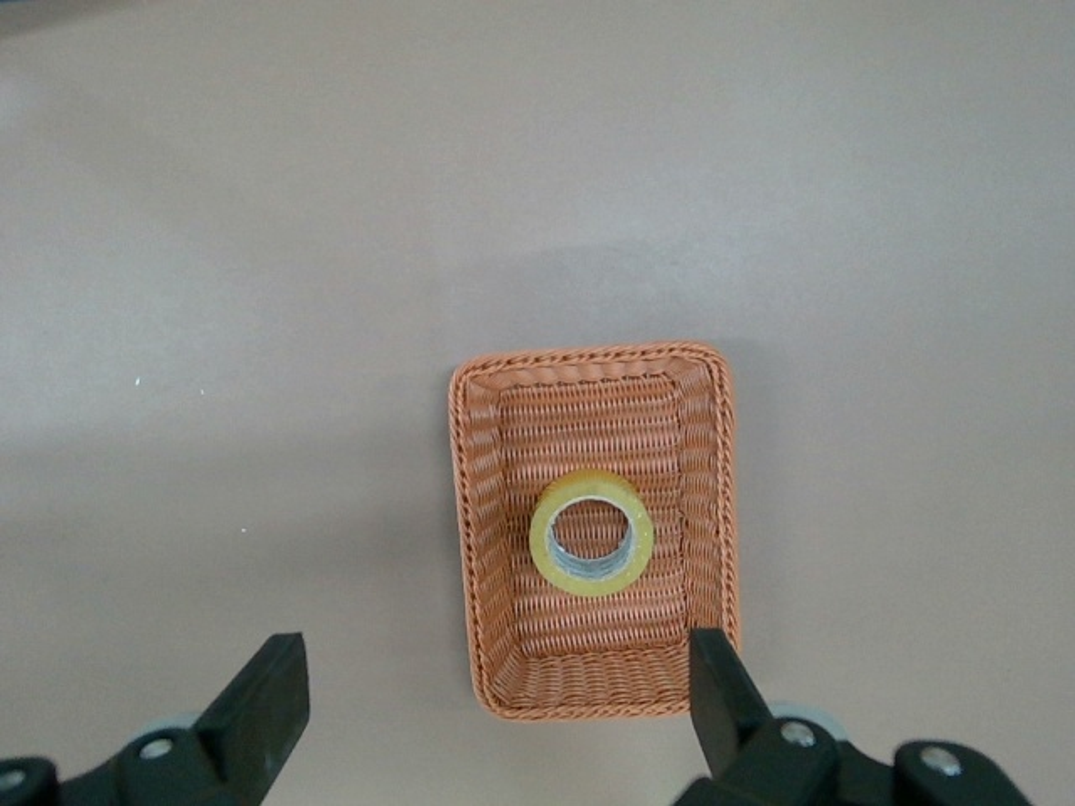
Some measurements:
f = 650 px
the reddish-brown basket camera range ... 61.6 centimetres
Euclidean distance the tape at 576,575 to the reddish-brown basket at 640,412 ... 16.4 centimetres
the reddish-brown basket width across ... 24.3 centimetres
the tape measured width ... 11.1 centimetres
